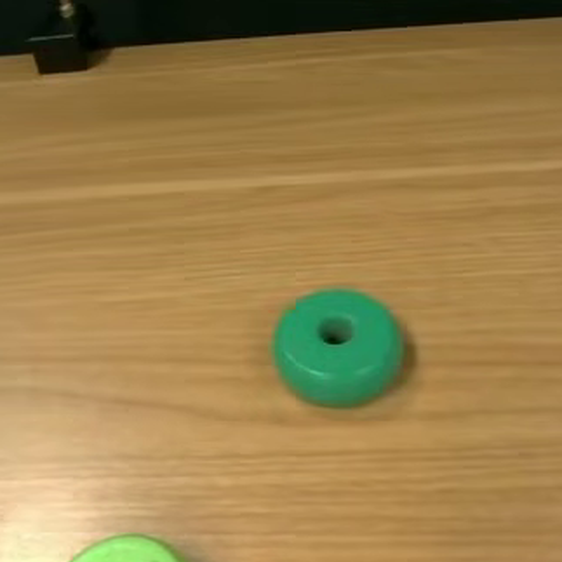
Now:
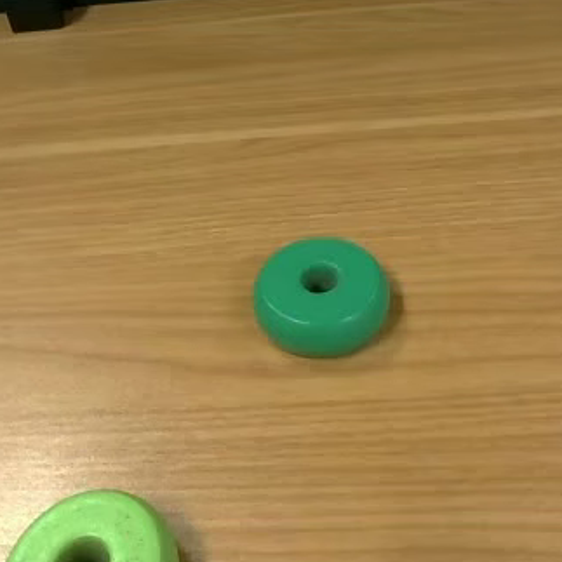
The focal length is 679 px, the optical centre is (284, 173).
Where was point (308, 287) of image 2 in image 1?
[325, 339]
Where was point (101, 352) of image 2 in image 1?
[127, 397]
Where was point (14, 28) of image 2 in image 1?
[41, 70]
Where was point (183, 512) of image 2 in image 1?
[206, 557]
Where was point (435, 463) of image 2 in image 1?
[446, 514]
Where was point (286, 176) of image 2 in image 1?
[303, 225]
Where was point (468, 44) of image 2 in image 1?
[479, 94]
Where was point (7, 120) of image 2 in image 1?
[35, 164]
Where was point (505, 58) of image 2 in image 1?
[515, 109]
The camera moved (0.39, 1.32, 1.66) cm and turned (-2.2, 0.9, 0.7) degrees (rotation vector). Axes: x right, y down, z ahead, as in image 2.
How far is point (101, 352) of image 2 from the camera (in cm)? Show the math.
Same point in image 1: (127, 397)
Lens distortion: small
Corrected for the turn = (127, 397) rotated by (2.2, -0.9, -0.7) degrees = (120, 371)
Shift in x = 120 - 101 = 19 px
Pixels from centre = 120 - 284 = -164 px
Depth = (focal length · move right - pixels from centre · move ahead) / shift = (679 · 0.39 - (-164) · 1.66) / 19 = (264.81 - (-272.24)) / 19 = 537.05 / 19 = 28.3 cm
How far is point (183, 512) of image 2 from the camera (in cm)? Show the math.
Same point in image 1: (206, 557)
Lens distortion: small
Corrected for the turn = (206, 557) rotated by (2.2, -0.9, -0.7) degrees = (201, 525)
Shift in x = 201 - 183 = 18 px
Pixels from centre = 201 - 284 = -83 px
Depth = (focal length · move right - pixels from centre · move ahead) / shift = (679 · 0.39 - (-83) · 1.66) / 18 = (264.81 - (-137.78)) / 18 = 402.59 / 18 = 22.4 cm
